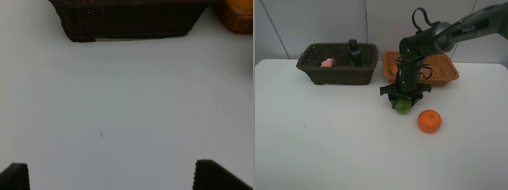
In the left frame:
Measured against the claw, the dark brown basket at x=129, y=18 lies right.
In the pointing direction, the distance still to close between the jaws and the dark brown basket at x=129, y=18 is 16.6 inches.
